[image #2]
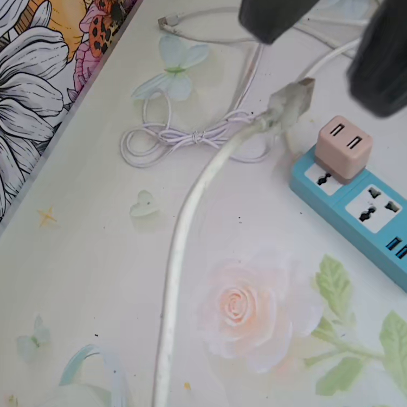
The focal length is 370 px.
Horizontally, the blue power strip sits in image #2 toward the right.
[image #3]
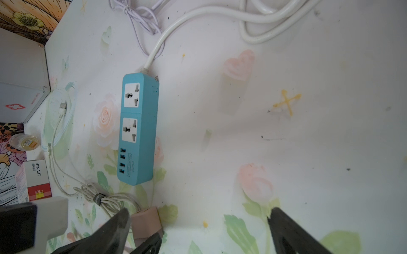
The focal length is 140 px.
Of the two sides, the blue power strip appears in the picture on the left.
